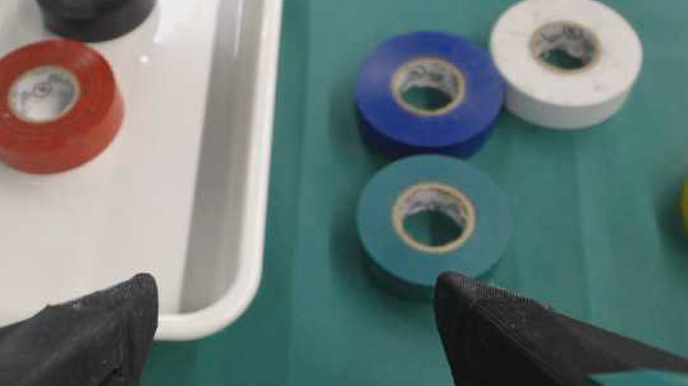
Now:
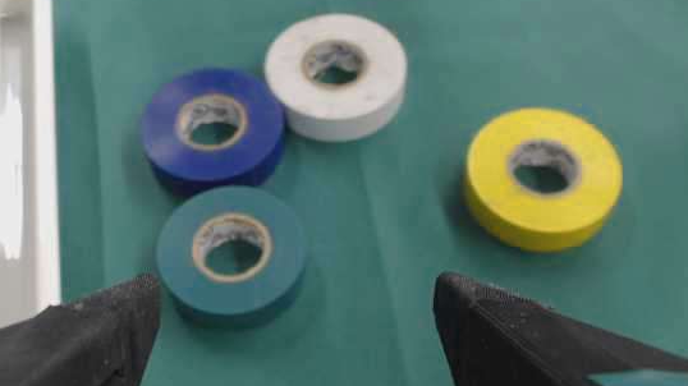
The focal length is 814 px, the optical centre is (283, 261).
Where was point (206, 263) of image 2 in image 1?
[404, 229]
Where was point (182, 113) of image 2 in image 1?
[398, 72]
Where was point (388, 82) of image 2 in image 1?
[618, 74]
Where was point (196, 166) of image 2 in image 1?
[406, 129]
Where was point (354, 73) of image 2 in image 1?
[581, 60]
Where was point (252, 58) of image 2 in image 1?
[478, 27]
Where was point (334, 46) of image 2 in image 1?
[565, 28]
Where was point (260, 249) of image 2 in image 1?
[459, 225]
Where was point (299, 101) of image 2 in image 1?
[522, 80]
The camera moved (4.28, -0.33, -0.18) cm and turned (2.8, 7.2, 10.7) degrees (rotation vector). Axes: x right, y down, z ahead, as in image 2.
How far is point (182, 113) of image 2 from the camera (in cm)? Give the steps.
In image 1: (398, 72)
Lens distortion: small
Corrected for the turn = (398, 72) rotated by (-2.8, -7.2, -10.7) degrees = (262, 106)
Disparity in x = 262 − 182 = 80 px
Pixels from centre = 262 − 283 = -21 px
Depth = (focal length × move right − pixels from centre × move ahead) / disparity = (814 × 4.28 − (-21) × (-0.18)) / 80 = (3483.92 − 3.78) / 80 = 3480.14 / 80 = 43.5 cm
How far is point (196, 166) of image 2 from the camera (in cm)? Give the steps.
In image 1: (406, 129)
Lens distortion: small
Corrected for the turn = (406, 129) rotated by (-2.8, -7.2, -10.7) degrees = (280, 160)
Disparity in x = 280 − 196 = 84 px
Pixels from centre = 280 − 283 = -3 px
Depth = (focal length × move right − pixels from centre × move ahead) / disparity = (814 × 4.28 − (-3) × (-0.18)) / 84 = (3483.92 − 0.54) / 84 = 3483.38 / 84 = 41.5 cm
